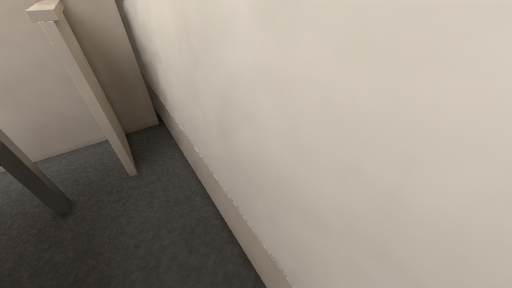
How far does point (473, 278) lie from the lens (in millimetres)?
196

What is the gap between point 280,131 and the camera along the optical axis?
0.378m

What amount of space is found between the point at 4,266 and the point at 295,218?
4.869ft

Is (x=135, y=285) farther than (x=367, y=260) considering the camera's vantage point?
Yes

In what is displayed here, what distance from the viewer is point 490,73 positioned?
0.140 m

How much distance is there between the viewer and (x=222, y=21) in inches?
15.95

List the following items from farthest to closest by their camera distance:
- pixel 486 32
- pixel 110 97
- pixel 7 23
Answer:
pixel 110 97, pixel 7 23, pixel 486 32

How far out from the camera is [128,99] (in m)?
1.681

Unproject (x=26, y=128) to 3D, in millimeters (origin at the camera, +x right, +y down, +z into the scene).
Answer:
(-1610, -109, 1408)

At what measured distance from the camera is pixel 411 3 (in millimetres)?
160

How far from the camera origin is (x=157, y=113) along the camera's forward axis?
6.870 ft

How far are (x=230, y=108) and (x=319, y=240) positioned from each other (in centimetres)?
37.0

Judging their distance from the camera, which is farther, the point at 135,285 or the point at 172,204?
the point at 172,204

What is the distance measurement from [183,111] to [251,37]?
0.788 m

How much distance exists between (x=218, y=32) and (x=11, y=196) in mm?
1821

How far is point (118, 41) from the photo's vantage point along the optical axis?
144.7cm

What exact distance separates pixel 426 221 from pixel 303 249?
321 mm

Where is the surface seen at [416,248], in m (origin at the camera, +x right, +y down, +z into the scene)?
(0.187, 0.122, 0.234)

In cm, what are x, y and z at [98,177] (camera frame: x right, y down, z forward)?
(-111.4, 23.7, 142.1)

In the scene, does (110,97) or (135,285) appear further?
(110,97)

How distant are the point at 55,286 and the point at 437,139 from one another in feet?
4.801

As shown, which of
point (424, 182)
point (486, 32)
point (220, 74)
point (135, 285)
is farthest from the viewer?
point (135, 285)

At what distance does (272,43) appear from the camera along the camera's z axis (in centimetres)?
30.9
